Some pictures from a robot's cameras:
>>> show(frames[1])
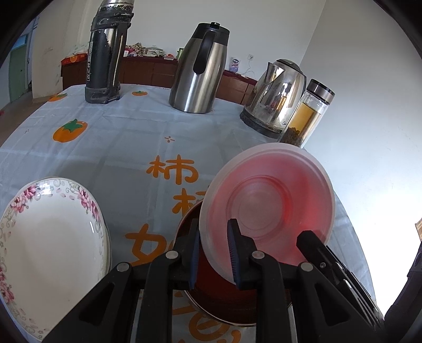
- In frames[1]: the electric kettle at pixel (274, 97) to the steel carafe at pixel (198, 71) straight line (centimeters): 23
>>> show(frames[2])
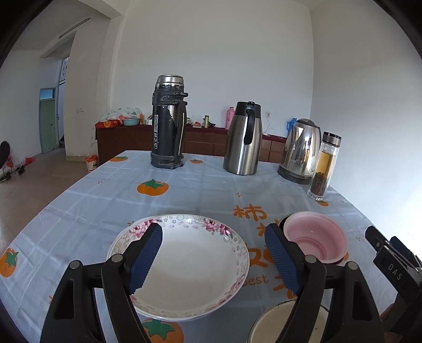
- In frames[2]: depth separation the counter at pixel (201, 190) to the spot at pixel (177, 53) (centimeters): 153
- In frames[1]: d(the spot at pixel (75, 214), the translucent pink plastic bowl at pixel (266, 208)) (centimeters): 20
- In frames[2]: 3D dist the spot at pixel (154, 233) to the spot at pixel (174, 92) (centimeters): 49
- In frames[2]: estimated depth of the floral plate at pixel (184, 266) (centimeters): 20
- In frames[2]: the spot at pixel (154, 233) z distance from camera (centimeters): 10
